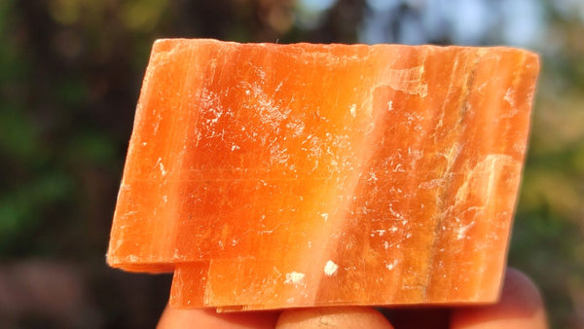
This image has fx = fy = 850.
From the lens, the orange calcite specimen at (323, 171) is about 0.117 metres away.
